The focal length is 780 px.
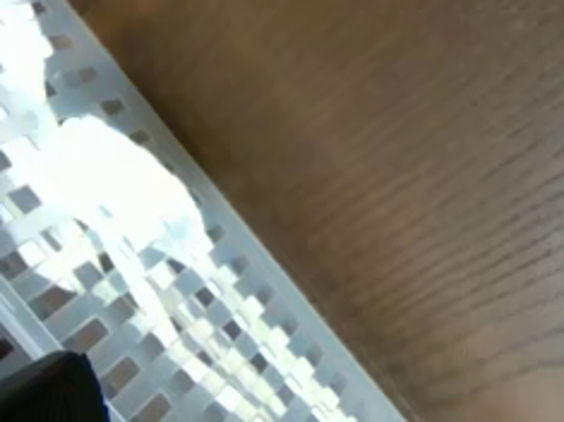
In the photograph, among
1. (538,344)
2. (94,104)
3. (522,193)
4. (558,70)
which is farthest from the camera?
(94,104)

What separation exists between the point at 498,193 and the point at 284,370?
92 mm

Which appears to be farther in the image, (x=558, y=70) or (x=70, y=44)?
(x=70, y=44)

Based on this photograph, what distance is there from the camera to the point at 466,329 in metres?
0.261

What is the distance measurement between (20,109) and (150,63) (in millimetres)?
47

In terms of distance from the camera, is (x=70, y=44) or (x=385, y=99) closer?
(x=385, y=99)

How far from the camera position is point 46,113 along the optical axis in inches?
10.07

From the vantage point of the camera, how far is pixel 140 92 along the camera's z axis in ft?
0.938

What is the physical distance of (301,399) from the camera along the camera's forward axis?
266mm

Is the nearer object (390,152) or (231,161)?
(390,152)

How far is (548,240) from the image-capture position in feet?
0.754

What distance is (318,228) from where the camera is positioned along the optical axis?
0.897ft

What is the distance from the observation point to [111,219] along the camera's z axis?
251 millimetres

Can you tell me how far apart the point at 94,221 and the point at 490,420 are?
0.485ft

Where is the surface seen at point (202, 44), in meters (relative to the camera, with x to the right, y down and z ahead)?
(-0.025, -0.055, 0.263)

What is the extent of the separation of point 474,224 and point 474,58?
0.054m

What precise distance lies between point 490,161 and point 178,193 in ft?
0.350

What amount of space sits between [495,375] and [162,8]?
16.6cm

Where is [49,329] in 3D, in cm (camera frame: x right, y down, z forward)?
(-5.7, 2.9, 21.9)

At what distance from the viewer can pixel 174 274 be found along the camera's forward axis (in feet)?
0.843

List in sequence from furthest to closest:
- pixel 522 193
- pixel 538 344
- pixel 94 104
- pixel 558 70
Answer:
pixel 94 104 → pixel 538 344 → pixel 522 193 → pixel 558 70

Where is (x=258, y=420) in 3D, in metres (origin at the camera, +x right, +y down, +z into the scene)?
(-0.005, 0.063, 0.249)

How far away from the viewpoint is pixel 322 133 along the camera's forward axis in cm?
25.4
